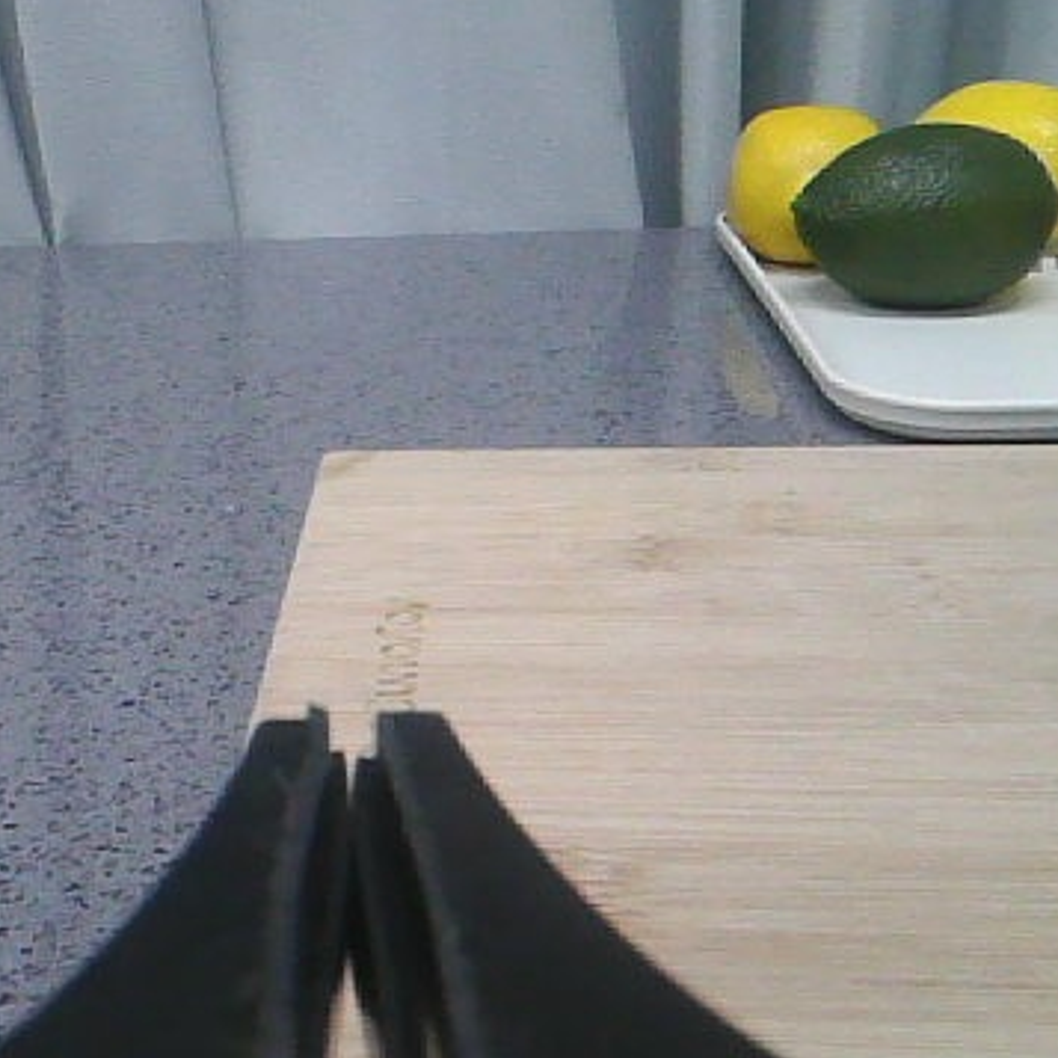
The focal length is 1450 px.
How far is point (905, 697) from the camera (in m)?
0.264
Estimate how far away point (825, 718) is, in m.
0.259
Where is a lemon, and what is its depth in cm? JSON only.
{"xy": [792, 140], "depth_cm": 56.6}
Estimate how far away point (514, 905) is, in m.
0.088
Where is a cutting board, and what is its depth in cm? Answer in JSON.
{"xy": [902, 733], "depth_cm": 25.4}
